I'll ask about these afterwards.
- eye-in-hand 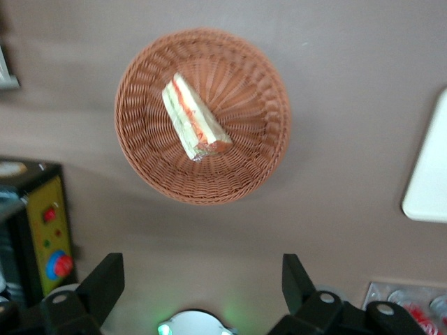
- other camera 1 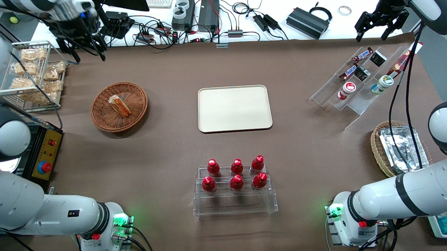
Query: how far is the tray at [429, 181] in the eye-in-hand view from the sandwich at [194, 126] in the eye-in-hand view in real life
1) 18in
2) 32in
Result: 1
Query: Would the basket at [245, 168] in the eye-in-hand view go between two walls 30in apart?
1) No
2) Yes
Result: 2
